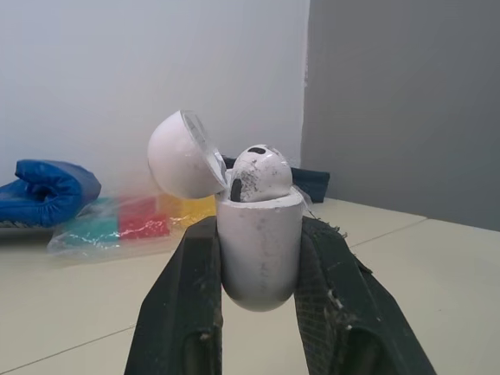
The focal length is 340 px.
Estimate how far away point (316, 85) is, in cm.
89.6
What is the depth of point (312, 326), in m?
0.070
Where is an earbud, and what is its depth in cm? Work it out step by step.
Pixel: (262, 173)
Endpoints: (232, 173), (291, 173)
Span in pixels = 291 − 232 = 59 px
Physical span ≈ 1.4 cm
Depth = focal length × physical span ÷ span in pixels = 340 × 1.4 ÷ 59 = 8.1 cm
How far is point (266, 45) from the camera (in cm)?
85.7
